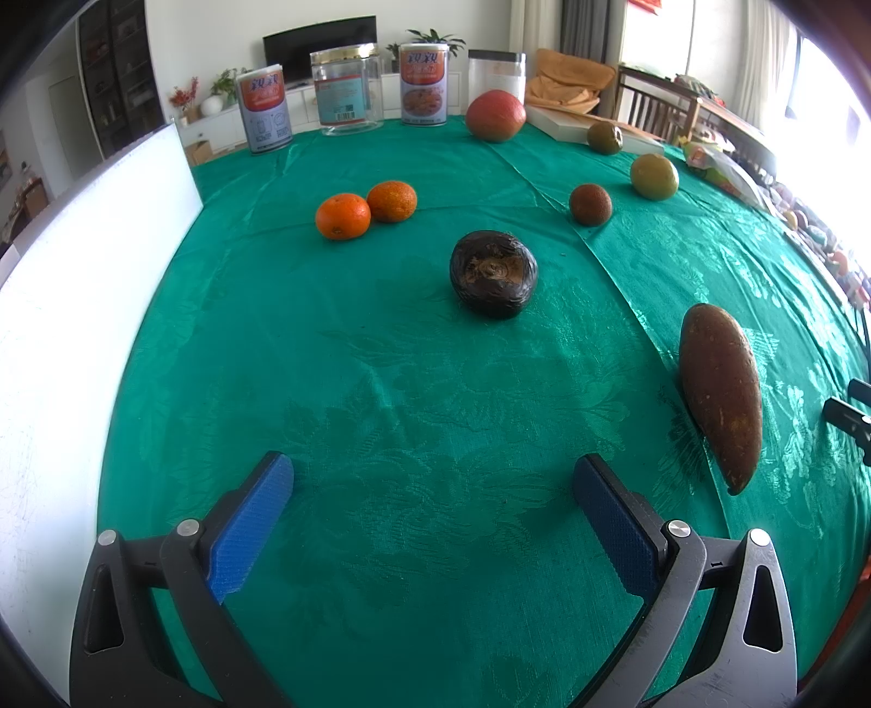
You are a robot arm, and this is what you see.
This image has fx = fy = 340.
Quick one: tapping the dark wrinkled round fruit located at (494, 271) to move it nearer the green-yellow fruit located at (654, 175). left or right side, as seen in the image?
left
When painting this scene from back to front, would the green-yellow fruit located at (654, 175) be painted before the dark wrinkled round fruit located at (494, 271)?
yes
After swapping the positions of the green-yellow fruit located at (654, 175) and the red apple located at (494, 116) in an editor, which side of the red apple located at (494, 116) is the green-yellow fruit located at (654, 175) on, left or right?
left
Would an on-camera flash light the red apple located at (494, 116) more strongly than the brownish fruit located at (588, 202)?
no
